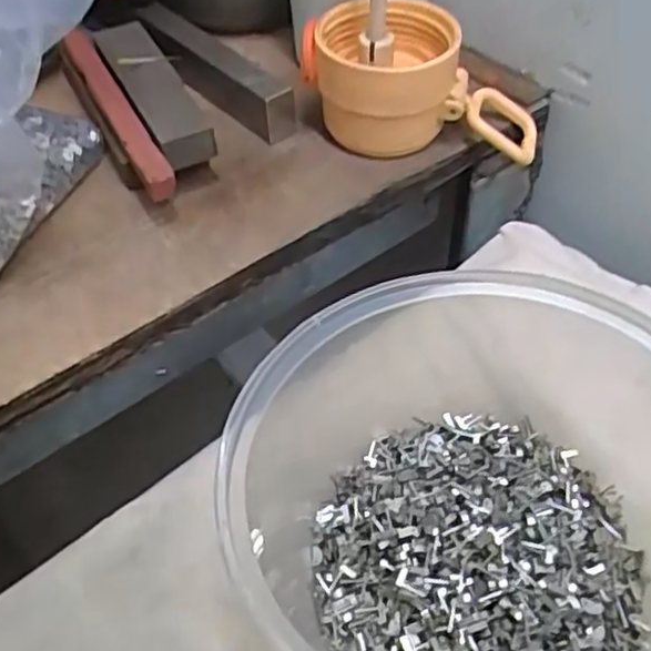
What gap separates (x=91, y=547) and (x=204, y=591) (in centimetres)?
5.2

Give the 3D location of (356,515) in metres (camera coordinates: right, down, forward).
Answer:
(0.010, 0.063, 0.251)

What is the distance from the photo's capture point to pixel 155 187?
0.310m

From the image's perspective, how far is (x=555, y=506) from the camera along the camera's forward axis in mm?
241

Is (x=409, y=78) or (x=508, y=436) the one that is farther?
(x=409, y=78)

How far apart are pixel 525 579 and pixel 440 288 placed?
0.092 metres

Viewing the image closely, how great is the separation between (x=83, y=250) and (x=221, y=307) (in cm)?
6.3

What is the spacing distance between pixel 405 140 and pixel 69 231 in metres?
0.154

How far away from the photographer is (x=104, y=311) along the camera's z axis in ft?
0.976

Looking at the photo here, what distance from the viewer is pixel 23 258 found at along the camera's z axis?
0.323m

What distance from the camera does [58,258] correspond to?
0.319 metres

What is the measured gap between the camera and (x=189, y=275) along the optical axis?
309 millimetres

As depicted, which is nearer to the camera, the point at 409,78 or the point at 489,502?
the point at 489,502

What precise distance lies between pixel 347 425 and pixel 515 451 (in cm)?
6.0

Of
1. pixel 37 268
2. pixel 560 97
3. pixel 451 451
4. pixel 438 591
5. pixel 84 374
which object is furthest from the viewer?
pixel 560 97

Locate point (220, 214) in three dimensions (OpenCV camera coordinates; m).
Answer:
(-0.047, -0.049, 0.339)

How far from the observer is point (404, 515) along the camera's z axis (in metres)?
0.241

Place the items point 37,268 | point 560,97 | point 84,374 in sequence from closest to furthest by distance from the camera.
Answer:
point 84,374 → point 37,268 → point 560,97

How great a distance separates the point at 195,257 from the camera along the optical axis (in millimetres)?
317

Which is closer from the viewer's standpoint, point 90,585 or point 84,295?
point 90,585

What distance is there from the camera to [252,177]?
35.1 cm

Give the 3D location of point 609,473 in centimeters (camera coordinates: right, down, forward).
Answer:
(9.3, 4.8, 24.7)

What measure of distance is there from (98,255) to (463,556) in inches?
7.52
